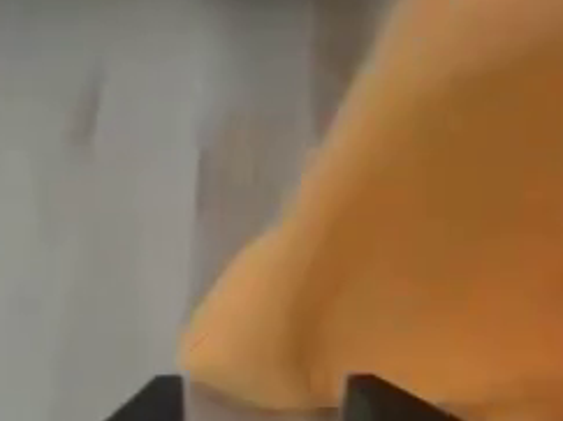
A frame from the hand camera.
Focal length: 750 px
point column 142, row 146 depth value (centimetres): 29.2
point column 313, row 380 camera range (centimetres): 21.9
d_depth(point column 56, row 368, point column 144, row 408) (centimetres): 15.8
point column 84, row 264 depth (centimetres): 26.6
